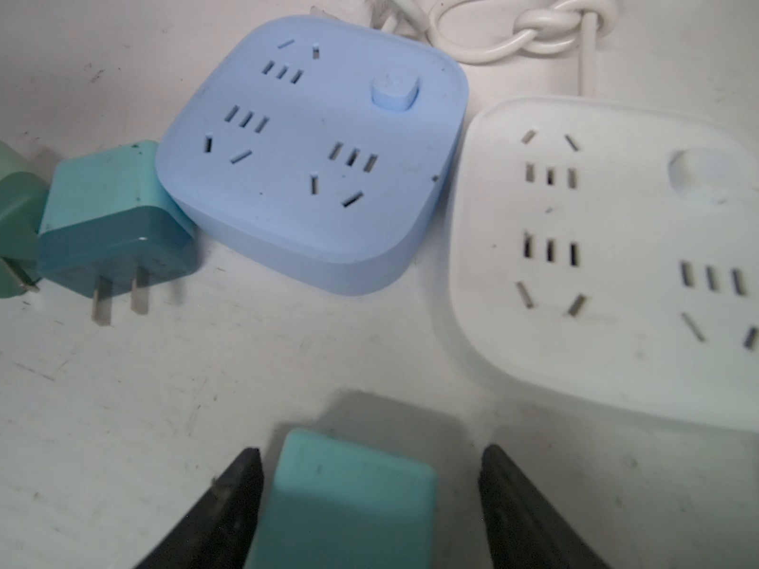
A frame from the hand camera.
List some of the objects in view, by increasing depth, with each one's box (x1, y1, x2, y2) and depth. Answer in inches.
1. teal plastic block: [246, 430, 437, 569]; 3.1 in
2. teal charger plug: [37, 141, 198, 325]; 4.1 in
3. blue power strip: [157, 16, 468, 295]; 4.2 in
4. white power cable: [391, 0, 618, 96]; 5.7 in

